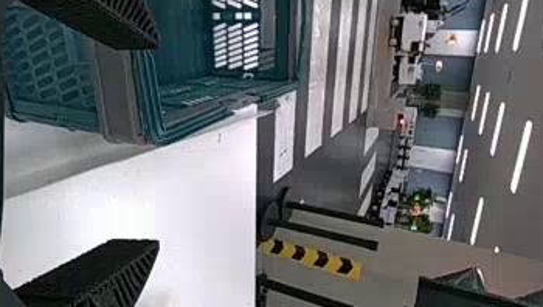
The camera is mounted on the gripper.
(1) What's the camera's distance to the spot at pixel (531, 47), in m? Answer in JSON.
Solution: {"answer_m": 5.79}
(2) What's the camera's distance to the spot at pixel (329, 270), in m? Answer in JSON.
Solution: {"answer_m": 2.58}
(3) What's the camera's distance to the spot at pixel (295, 265), in m? Answer in JSON.
Solution: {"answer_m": 2.75}
(4) What's the camera's distance to the spot at pixel (508, 115), in m? Answer in JSON.
Solution: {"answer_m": 6.78}
(5) What's the camera's distance to the spot at pixel (436, 25), in m? Answer in JSON.
Solution: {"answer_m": 8.67}
(6) What's the camera's distance to the spot at pixel (343, 292), in m? Answer in JSON.
Solution: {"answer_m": 2.60}
(7) What's the range from the camera to the spot at pixel (131, 55), in m? Answer in JSON.
Solution: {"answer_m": 0.23}
